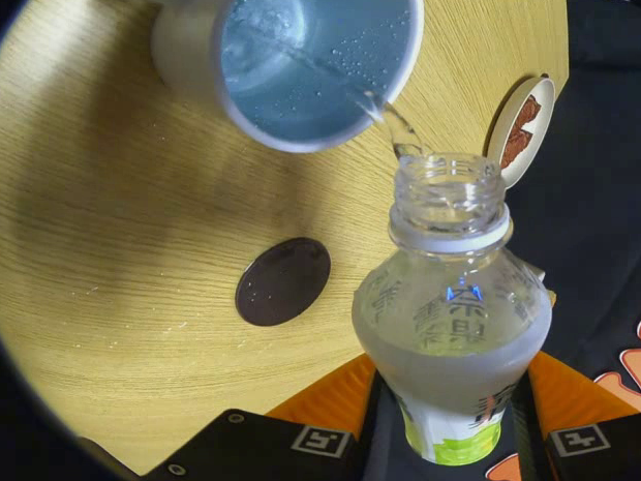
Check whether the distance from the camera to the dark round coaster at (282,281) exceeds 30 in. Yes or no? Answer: no
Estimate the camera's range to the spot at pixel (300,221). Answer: 11.7 in
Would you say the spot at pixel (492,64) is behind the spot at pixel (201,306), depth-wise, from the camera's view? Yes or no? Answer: yes
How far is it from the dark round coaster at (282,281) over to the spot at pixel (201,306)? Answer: 3.5 in
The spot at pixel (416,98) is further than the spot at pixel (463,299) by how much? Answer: 8.4 in
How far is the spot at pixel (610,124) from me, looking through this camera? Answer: 18.1 in
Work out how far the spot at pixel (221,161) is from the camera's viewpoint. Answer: 8.3 in
